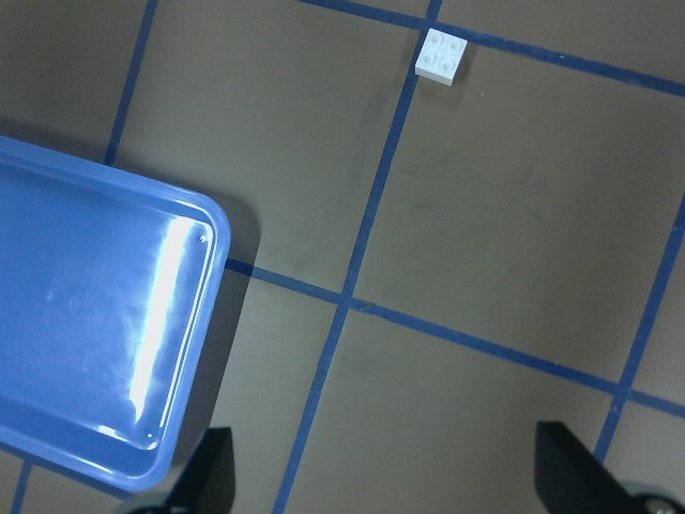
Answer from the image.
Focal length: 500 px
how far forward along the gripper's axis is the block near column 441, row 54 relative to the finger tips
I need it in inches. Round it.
roughly 10 in
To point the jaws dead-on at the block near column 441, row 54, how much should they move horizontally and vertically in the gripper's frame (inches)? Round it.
right: 2 in, then up: 8 in
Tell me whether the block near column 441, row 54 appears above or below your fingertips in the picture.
above
